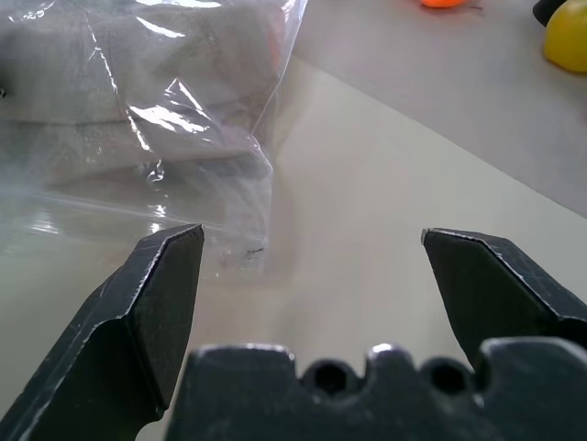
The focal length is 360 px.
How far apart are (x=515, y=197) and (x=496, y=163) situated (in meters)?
0.024

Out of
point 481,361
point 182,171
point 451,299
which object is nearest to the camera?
point 481,361

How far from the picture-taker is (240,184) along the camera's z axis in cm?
17.4

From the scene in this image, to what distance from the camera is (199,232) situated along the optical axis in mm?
101

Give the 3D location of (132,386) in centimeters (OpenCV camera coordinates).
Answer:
(-2.7, 2.9, 6.2)

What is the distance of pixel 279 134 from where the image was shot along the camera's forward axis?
197mm

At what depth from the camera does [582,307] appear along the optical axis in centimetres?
5.9

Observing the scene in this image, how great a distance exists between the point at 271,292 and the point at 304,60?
16.2 centimetres

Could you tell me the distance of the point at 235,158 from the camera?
0.586 ft

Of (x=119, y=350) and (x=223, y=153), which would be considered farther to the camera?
(x=223, y=153)

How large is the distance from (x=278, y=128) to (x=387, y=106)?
0.247 ft

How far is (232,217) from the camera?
0.164 meters

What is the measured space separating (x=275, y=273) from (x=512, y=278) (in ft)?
0.329

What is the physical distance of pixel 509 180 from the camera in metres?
0.202

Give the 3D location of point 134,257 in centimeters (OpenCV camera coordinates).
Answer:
(-3.0, 0.7, 7.0)

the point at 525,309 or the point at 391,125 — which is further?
the point at 391,125

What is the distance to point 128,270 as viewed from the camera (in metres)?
0.066

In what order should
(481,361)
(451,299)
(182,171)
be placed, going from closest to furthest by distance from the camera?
(481,361) < (451,299) < (182,171)

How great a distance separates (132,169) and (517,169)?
207 millimetres

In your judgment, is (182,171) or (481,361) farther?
(182,171)

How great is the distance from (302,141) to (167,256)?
0.454ft

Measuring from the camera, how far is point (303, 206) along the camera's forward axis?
0.572ft

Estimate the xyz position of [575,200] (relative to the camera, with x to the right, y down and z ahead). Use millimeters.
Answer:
(158, -10, 197)
